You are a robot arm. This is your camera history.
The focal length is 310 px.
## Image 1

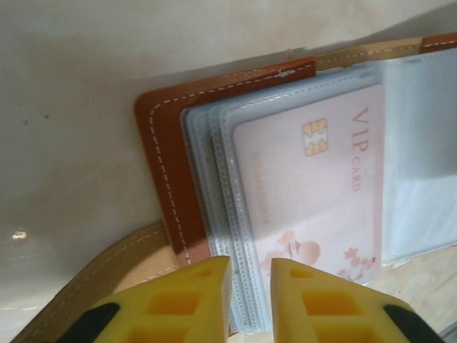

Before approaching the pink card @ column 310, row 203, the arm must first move 2 cm right and 1 cm up.
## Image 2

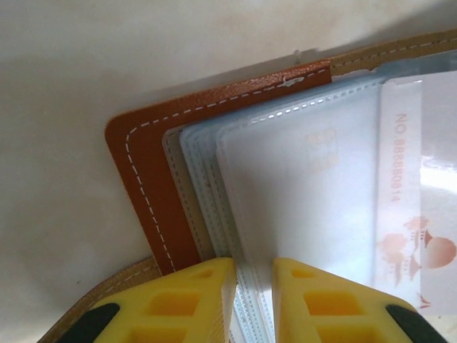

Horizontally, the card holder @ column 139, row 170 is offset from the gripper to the left.
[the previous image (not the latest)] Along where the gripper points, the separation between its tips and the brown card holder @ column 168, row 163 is 1 cm.
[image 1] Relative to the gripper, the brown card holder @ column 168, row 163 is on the left.
